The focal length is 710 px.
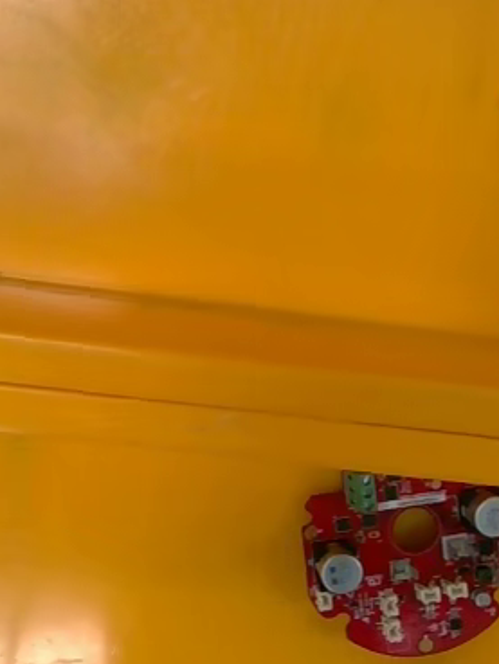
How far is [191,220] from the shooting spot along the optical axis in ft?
0.851

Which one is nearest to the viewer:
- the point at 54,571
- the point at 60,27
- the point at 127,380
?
the point at 127,380

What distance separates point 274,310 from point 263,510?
0.270 ft

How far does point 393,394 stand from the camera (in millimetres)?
212

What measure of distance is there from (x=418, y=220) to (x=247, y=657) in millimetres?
196

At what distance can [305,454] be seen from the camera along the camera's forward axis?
0.699 feet

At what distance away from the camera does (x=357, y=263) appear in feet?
0.882

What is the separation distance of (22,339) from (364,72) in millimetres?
150

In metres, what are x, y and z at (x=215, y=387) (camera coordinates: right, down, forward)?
(-0.010, 0.017, 0.206)

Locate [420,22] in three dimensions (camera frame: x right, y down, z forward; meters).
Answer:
(0.059, -0.106, 0.254)

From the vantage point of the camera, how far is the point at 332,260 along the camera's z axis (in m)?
0.268

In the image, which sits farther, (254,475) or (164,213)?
(254,475)

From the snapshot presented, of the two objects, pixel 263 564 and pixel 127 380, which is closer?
pixel 127 380

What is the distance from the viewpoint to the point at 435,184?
0.872 feet

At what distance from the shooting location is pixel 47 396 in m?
0.201

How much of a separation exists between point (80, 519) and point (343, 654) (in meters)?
0.130

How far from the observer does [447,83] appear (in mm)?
259

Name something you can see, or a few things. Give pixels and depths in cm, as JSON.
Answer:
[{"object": "yellow bin", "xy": [63, 186], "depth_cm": 25.3}]
